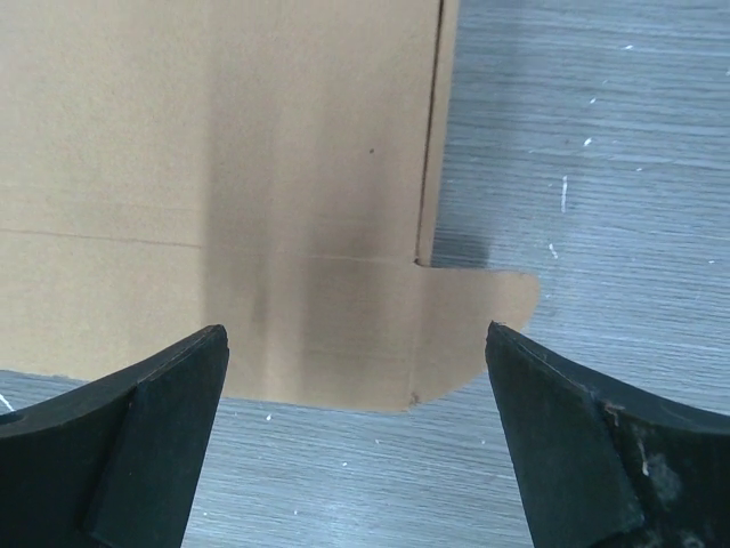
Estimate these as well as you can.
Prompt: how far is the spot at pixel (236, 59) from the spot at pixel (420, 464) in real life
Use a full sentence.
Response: Measured in 3D, the distance from the spot at pixel (420, 464) to the spot at pixel (236, 59) is 21.2 centimeters.

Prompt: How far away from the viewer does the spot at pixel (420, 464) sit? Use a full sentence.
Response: The distance from the camera to the spot at pixel (420, 464) is 24.4 centimeters.

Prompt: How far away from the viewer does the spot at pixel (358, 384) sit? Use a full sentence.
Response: Along the camera's viewing axis, the spot at pixel (358, 384) is 16.6 centimeters out.

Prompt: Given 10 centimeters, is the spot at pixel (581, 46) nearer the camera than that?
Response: no

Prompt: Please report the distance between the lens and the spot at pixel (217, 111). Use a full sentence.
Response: The range from the camera to the spot at pixel (217, 111) is 15.0 centimeters.

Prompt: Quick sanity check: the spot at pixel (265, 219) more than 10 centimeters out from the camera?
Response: yes

